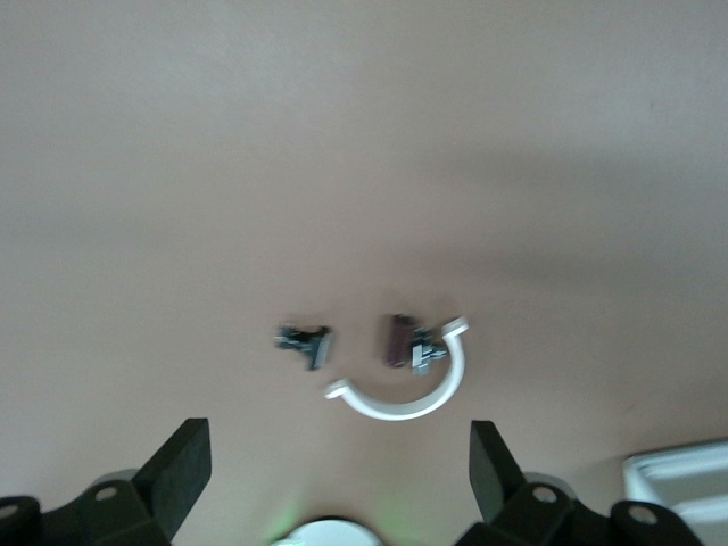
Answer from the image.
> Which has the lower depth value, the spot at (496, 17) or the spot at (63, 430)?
The spot at (496, 17)
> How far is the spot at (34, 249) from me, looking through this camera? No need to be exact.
533 millimetres
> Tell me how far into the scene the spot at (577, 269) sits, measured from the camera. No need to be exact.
519 millimetres
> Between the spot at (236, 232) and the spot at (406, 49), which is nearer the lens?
The spot at (406, 49)
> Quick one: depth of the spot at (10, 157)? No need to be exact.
494 millimetres
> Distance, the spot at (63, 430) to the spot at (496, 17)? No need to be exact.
767 millimetres
